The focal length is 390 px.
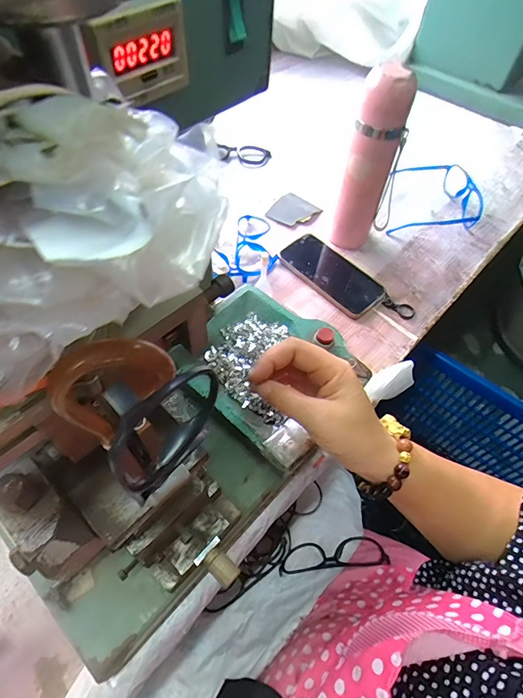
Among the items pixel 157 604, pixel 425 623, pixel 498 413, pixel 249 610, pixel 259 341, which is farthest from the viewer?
pixel 498 413

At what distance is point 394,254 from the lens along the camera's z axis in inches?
24.99

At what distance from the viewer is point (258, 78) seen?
241 millimetres

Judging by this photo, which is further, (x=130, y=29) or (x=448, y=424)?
(x=448, y=424)

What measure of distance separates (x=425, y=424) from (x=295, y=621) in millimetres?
859

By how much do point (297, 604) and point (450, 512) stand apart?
0.251 m

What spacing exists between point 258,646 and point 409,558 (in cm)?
20.8

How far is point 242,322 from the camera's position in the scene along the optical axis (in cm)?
46.3

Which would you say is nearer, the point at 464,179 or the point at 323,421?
the point at 323,421

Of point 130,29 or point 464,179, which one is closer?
point 130,29

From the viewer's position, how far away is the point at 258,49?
22.8 cm

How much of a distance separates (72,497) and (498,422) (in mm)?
1004

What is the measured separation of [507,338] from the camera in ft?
5.053

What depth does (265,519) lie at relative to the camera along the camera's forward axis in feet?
1.342

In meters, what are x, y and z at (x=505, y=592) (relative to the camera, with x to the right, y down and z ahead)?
(0.163, 0.163, 0.262)

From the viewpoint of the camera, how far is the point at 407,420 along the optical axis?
3.979 ft

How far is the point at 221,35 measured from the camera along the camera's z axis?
0.679 feet

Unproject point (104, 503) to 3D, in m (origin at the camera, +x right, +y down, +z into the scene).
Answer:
(-0.095, 0.093, 0.236)

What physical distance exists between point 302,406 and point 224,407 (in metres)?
0.115

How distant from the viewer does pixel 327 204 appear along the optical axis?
2.178 ft

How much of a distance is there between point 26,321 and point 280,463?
1.022 feet

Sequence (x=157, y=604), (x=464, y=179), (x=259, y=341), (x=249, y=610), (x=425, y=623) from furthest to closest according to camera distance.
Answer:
(x=464, y=179)
(x=249, y=610)
(x=259, y=341)
(x=157, y=604)
(x=425, y=623)

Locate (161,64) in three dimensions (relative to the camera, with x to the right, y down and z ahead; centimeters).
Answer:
(-4.7, -13.3, 18.3)
